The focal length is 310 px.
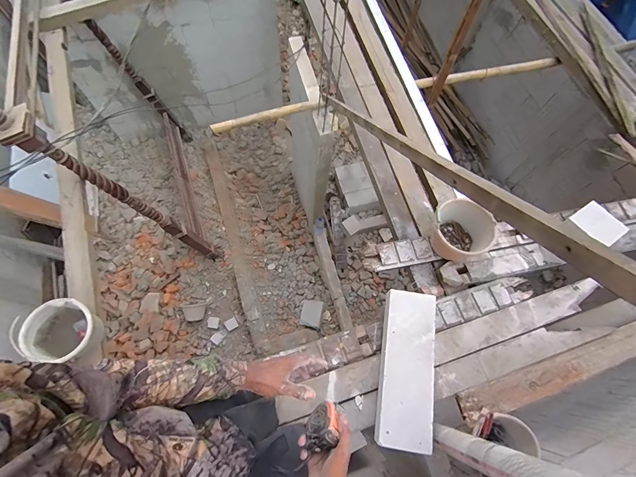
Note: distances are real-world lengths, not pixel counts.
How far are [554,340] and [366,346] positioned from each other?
86.1cm

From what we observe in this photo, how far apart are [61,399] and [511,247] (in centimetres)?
180.1

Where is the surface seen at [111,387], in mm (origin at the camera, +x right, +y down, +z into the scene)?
(-243, 175, 369)

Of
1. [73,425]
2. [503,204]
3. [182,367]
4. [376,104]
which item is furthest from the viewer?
[376,104]

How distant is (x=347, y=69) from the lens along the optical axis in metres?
2.16

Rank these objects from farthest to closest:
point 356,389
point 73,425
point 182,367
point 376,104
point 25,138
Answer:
point 376,104
point 25,138
point 356,389
point 182,367
point 73,425

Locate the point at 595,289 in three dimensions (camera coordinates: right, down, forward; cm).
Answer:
(134.0, 24.5, 151.9)

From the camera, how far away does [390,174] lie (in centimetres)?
181.3

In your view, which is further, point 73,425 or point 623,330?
point 623,330

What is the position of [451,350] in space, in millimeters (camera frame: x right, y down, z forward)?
(602, 508, 1419)

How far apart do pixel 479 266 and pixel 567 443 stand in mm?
866

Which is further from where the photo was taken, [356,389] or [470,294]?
[470,294]

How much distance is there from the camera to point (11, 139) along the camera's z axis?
1462mm

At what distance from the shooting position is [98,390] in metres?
0.36

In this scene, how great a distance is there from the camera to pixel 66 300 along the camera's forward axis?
55.04 inches

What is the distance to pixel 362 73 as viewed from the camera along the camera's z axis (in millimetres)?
2129

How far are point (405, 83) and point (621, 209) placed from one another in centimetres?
148.6

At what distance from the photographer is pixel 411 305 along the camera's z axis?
136.1 cm

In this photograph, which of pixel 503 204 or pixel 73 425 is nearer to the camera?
pixel 73 425

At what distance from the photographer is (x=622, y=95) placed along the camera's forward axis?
2034mm

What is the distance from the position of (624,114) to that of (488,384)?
199.1 centimetres

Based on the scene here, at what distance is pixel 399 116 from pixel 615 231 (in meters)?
1.33

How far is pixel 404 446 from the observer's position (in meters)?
1.19
